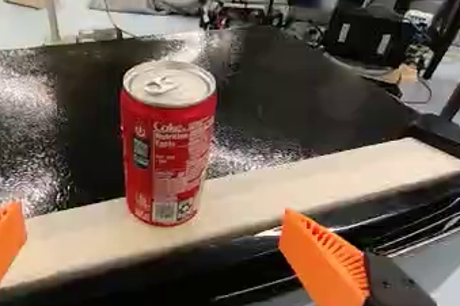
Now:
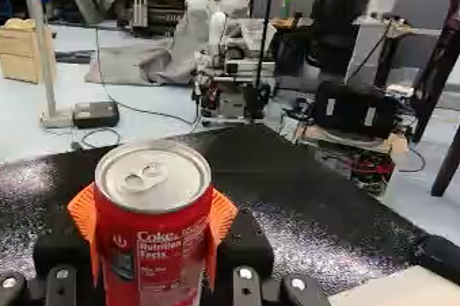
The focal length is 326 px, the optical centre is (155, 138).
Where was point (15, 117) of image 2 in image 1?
[17, 42]
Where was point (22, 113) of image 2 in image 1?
[24, 38]
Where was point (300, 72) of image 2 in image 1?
[316, 2]
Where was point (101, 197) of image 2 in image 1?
moved
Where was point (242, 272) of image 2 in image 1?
moved
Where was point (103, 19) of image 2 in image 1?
out of view
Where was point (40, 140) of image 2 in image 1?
hidden
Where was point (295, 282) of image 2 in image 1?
moved
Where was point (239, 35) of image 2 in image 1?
out of view
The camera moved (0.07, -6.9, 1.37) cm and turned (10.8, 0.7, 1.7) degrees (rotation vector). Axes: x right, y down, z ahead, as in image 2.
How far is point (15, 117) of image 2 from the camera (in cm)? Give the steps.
In image 1: (17, 42)
Lens distortion: small
Corrected for the turn = (17, 42) rotated by (-10.8, -0.7, -1.7) degrees = (15, 110)
Parallax in y = 110 − 117 = -7 px, too small to triangulate
Depth ≈ 276.7 cm
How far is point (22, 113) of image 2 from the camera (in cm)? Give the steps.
In image 1: (24, 38)
Lens distortion: small
Corrected for the turn = (24, 38) rotated by (-10.8, -0.7, -1.7) degrees = (22, 106)
Parallax in y = 106 − 113 = -7 px, too small to triangulate
Depth ≈ 285.0 cm
